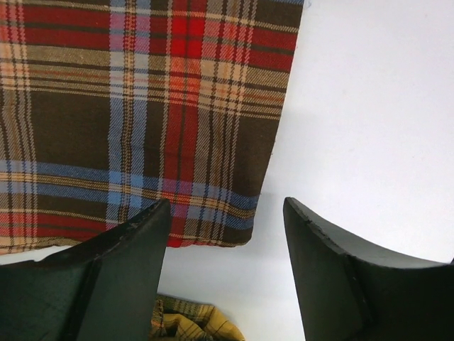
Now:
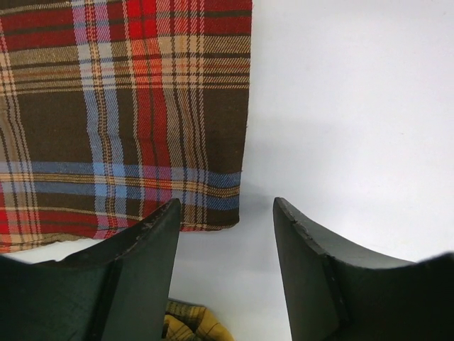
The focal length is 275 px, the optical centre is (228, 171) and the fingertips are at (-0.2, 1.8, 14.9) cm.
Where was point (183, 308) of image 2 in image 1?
[192, 307]
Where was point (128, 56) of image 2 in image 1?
[165, 71]
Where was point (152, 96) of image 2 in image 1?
[184, 112]
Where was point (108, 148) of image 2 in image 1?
[128, 157]
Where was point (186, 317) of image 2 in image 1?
[195, 315]
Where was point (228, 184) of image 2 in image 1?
[249, 206]
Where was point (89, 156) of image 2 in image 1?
[105, 164]
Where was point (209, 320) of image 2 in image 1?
[218, 318]
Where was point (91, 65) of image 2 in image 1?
[123, 73]
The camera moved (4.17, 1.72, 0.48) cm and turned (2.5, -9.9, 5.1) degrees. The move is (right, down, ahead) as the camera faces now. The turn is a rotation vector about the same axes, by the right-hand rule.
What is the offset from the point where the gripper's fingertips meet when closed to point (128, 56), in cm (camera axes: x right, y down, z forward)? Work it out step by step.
In image 1: (165, 71)
Lens distortion: small
Corrected for the turn = (165, 71) rotated by (-2.5, 9.9, -5.1) degrees = (206, 90)
Parallax in x = 206 - 128 = 78 px
Pixels from centre = 206 - 228 = -22 px
Depth = (focal length · move right - pixels from centre · move ahead) / parallax = (275 · 4.17 - (-22) · 0.48) / 78 = (1146.75 - (-10.56)) / 78 = 1157.31 / 78 = 14.8 cm
Right of the camera = (x - centre x) · depth / focal length = (128 - 228) · 14.8 / 275 = -5.4 cm
Down from the camera = (y - centre y) · depth / focal length = (56 - 171) · 14.8 / 275 = -6.2 cm
Offset = (right, down, depth) - fingertips = (-5.4, -6.2, 14.8) - (-0.2, 1.8, 14.9) = (-5.2, -8.0, -0.1) cm
If I closed now, would that point be between the fingertips? no
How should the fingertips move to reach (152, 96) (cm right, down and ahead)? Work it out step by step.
In image 1: (184, 112)
Lens distortion: small
Corrected for the turn = (184, 112) rotated by (-2.5, 9.9, -5.1) degrees = (228, 127)
Parallax in x = 228 - 152 = 76 px
Pixels from centre = 228 - 228 = 0 px
Depth = (focal length · move right - pixels from centre · move ahead) / parallax = (275 · 4.17 - 0 · 0.48) / 76 = (1146.75 - 0) / 76 = 1146.75 / 76 = 15.1 cm
Right of the camera = (x - centre x) · depth / focal length = (152 - 228) · 15.1 / 275 = -4.2 cm
Down from the camera = (y - centre y) · depth / focal length = (96 - 171) · 15.1 / 275 = -4.1 cm
Offset = (right, down, depth) - fingertips = (-4.2, -4.1, 15.1) - (-0.2, 1.8, 14.9) = (-4.0, -5.9, 0.2) cm
If I closed now, would that point be between the fingertips? no
